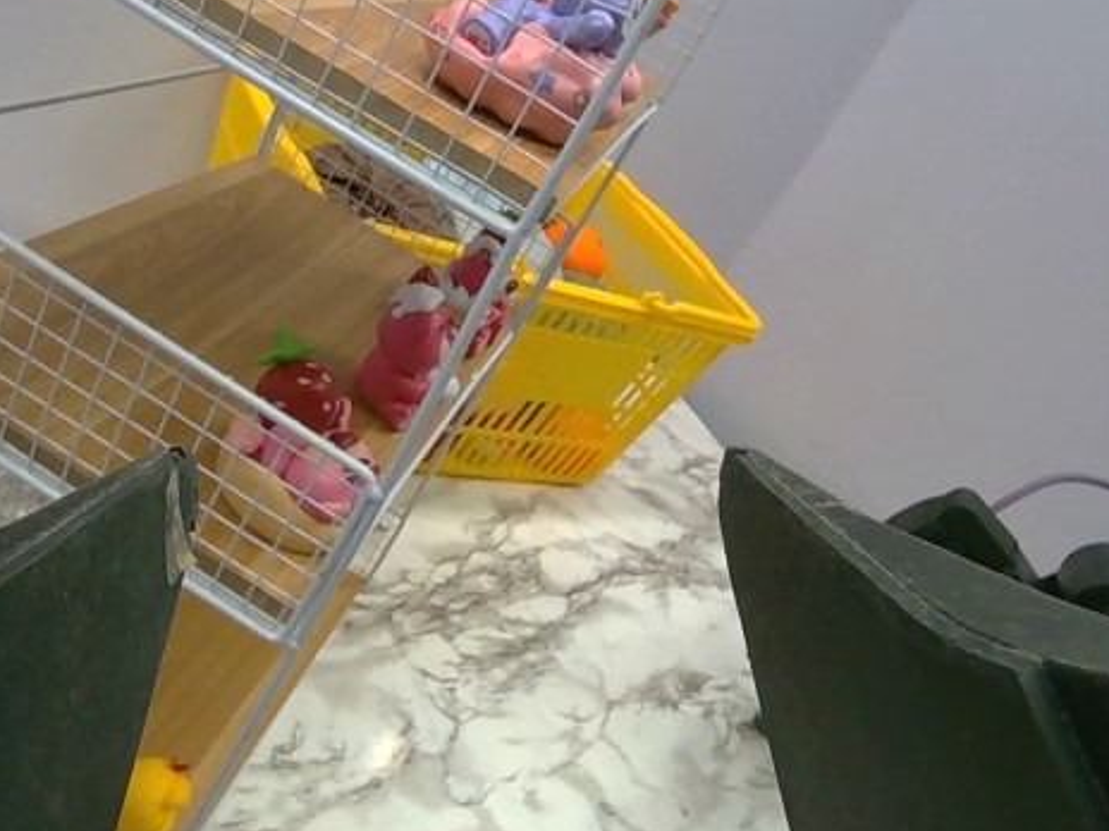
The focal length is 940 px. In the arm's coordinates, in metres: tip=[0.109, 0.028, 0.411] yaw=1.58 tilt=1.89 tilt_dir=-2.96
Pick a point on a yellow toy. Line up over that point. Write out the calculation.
Yellow toy: at (161, 779)
Going straight down, the gripper lands: below the picture
Error right in the picture: about 0.005 m
Error up in the picture: about 0.161 m
Picture right, in the arm's axes = (cos(yaw), sin(yaw)) = (cos(1.58), sin(1.58)) = (-0.009, 1.000)
Picture up, in the arm's axes = (-sin(yaw), cos(yaw)) = (-1.000, -0.009)
Move = error right * picture right + error up * picture up = 0.005 * (-0.009, 1.000) + 0.161 * (-1.000, -0.009) = (-0.161, 0.004) m
New position = tip + move = (0.109, 0.028) + (-0.161, 0.004) = (-0.052, 0.032) m
Length of the move = sqrt((-0.161)^2 + 0.004^2) = 0.161 m
Lined up to begin with (within 0.02 m)? 0.161 >= 0.02, so no
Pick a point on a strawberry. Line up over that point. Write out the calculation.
Strawberry: at (299, 385)
Going straight down, the gripper lands: below the picture
Error right in the picture: about -0.018 m
Error up in the picture: about 0.162 m
Picture right, in the arm's axes = (cos(yaw), sin(yaw)) = (cos(1.58), sin(1.58)) = (-0.009, 1.000)
Picture up, in the arm's axes = (-sin(yaw), cos(yaw)) = (-1.000, -0.009)
Move = error right * picture right + error up * picture up = -0.018 * (-0.009, 1.000) + 0.162 * (-1.000, -0.009) = (-0.162, -0.019) m
New position = tip + move = (0.109, 0.028) + (-0.162, -0.019) = (-0.053, 0.009) m
Length of the move = sqrt((-0.162)^2 + (-0.019)^2) = 0.163 m
Lined up to begin with (within 0.02 m)? 0.163 >= 0.02, so no
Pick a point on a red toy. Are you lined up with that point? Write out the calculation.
Red toy: at (417, 333)
Going straight down, the gripper lands: below the picture
Error right in the picture: about 0.022 m
Error up in the picture: about 0.235 m
Picture right, in the arm's axes = (cos(yaw), sin(yaw)) = (cos(1.58), sin(1.58)) = (-0.009, 1.000)
Picture up, in the arm's axes = (-sin(yaw), cos(yaw)) = (-1.000, -0.009)
Move = error right * picture right + error up * picture up = 0.022 * (-0.009, 1.000) + 0.235 * (-1.000, -0.009) = (-0.235, 0.020) m
New position = tip + move = (0.109, 0.028) + (-0.235, 0.020) = (-0.126, 0.048) m
Length of the move = sqrt((-0.235)^2 + 0.020^2) = 0.236 m
Lined up (within 0.02 m)? 0.236 >= 0.02, so no
